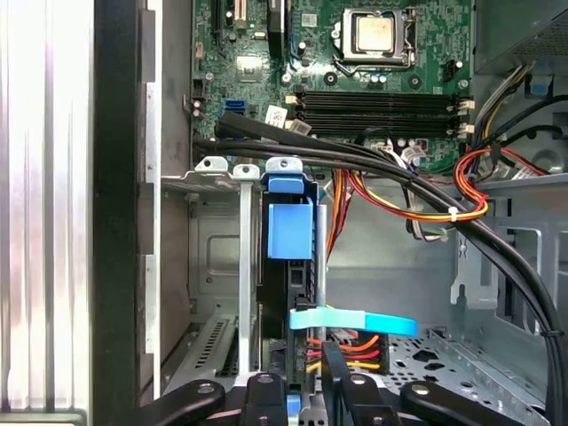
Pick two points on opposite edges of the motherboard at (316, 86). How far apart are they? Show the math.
True size ≈ 24.3 cm
Edge pixels: (193, 86), (469, 86)
Apparent size = 469 - 193 = 276 px
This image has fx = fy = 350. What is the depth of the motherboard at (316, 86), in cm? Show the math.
Distance from the camera = focal length × true size / apparent size = 350 × 24.3 / 276 = 30.8 cm
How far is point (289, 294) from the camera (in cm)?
17.1
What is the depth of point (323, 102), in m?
0.30
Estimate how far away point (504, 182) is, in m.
0.26
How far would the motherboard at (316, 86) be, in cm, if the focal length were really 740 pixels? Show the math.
Distance from the camera = focal length × true size / apparent size = 740 × 24.3 / 276 = 65.2 cm
